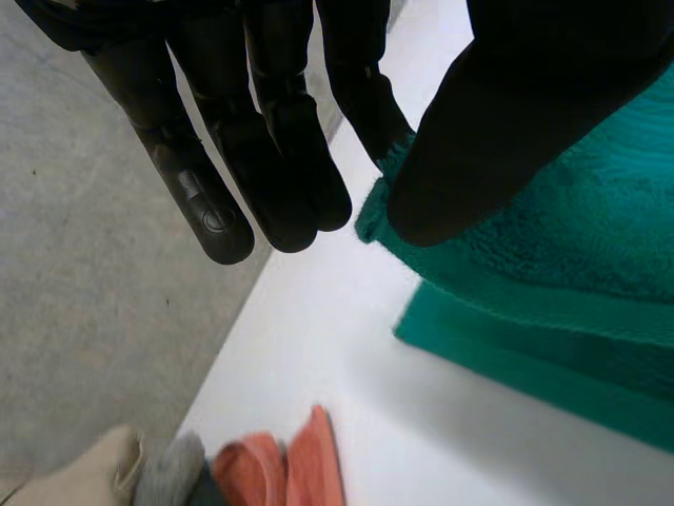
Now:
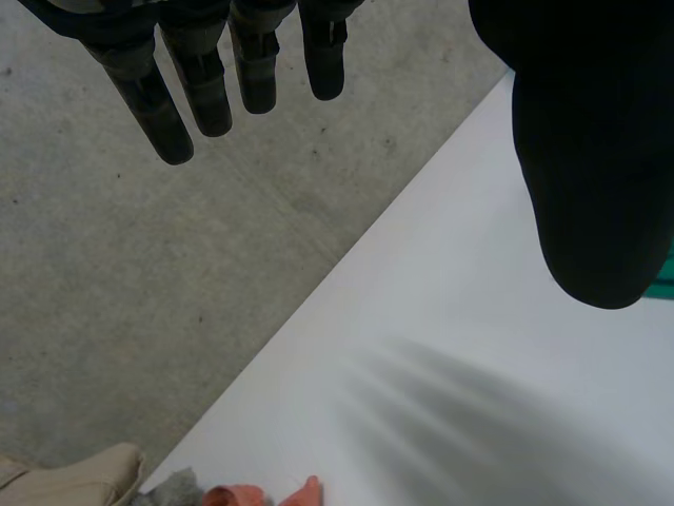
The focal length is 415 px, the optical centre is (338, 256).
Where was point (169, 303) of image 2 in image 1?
[129, 293]
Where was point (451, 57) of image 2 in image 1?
out of view
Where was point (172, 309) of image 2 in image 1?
[135, 298]
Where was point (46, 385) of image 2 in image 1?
[23, 407]
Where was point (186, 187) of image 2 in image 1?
[114, 169]
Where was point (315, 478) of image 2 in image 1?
[319, 406]
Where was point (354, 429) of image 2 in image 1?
[345, 352]
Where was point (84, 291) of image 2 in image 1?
[34, 302]
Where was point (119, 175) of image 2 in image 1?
[35, 172]
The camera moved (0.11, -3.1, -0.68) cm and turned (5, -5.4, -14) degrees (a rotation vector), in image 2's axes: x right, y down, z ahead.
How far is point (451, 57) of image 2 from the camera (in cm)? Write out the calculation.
In image 1: out of view, so can't triangulate
Estimated depth: about 75.6 cm
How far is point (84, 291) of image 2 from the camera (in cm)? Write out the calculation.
In image 1: (34, 302)
Lens distortion: small
Without the rotation = (34, 302) rotated by (-5, 5.4, 14) degrees = (82, 268)
Disparity in y = 268 - 291 = -23 px
Pixels from centre = 268 - 256 = 12 px
Depth = (focal length * move down - pixels from centre * move ahead) / disparity = (415 * (-3.1) - 12 * (-0.68)) / (-23) = (-1286.5 - (-8.16)) / (-23) = -1278.34 / (-23) = 55.6 cm
